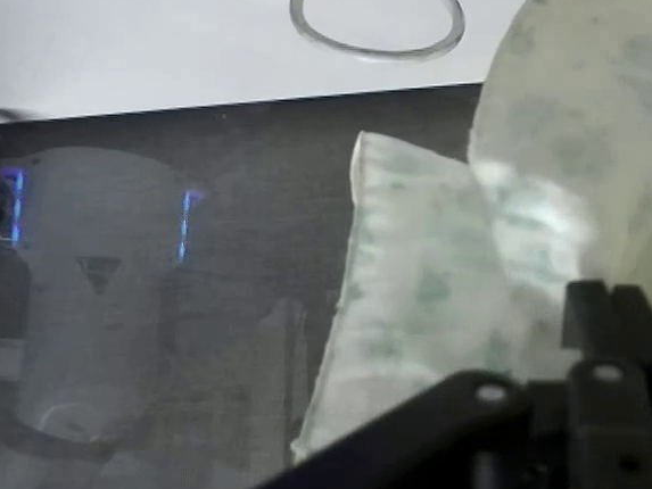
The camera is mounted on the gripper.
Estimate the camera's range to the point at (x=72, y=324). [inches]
I'd say 28 in.
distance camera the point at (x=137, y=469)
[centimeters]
Approximately 68 cm.
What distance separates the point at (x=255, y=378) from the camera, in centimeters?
The camera is 68 cm from the point at (x=255, y=378).
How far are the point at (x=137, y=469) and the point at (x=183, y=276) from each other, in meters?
It's about 0.15 m.
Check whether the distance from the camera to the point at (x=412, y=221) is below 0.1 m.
No.
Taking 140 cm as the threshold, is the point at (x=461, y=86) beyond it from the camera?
No.
